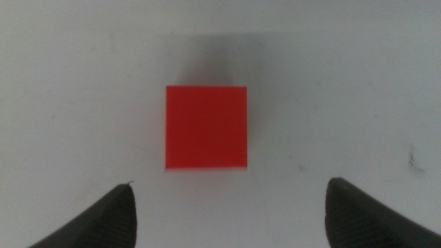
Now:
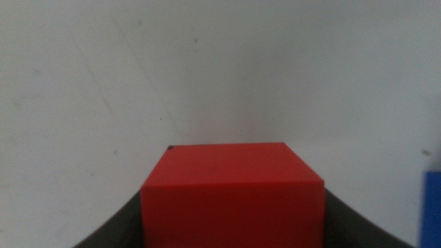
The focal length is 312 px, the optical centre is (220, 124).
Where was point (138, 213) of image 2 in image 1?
on the gripper
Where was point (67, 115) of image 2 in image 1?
[338, 93]
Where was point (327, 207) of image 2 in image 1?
on the gripper
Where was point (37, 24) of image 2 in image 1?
[323, 36]
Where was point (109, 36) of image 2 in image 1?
[363, 44]
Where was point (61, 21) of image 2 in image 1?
[336, 34]
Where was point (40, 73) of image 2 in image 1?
[324, 65]
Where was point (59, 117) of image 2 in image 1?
[334, 94]
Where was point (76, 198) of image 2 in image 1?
[343, 150]
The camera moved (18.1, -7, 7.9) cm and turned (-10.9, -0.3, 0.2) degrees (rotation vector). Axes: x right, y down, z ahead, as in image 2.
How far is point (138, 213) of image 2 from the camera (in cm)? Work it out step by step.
In image 1: it moves with the camera, so can't triangulate
Depth by eye ≈ 9.3 cm
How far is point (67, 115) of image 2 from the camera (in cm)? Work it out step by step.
In image 1: (338, 93)
Lens distortion: small
With the camera's turn undone = (338, 93) rotated by (10.9, 0.3, -0.2) degrees = (344, 31)
Shift in x = 344 − 67 = 277 px
Pixels from centre = 344 − 220 = 124 px
Depth = (focal length × move right − pixels from centre × move ahead) ÷ shift = (312 × 18.1 − 124 × 7.9) ÷ 277 = (5647.2 − 979.6) ÷ 277 = 4667.6 ÷ 277 = 16.9 cm
